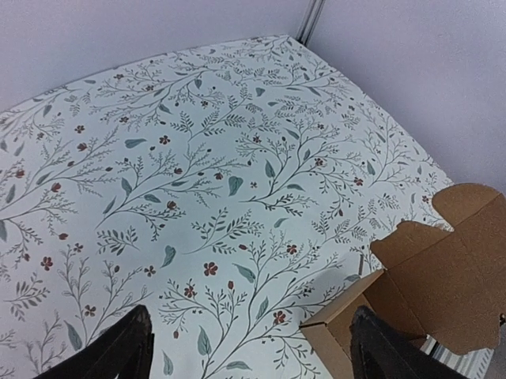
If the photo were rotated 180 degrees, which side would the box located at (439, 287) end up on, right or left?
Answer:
left
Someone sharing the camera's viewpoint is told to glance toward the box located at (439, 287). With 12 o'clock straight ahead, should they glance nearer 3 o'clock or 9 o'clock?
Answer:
3 o'clock
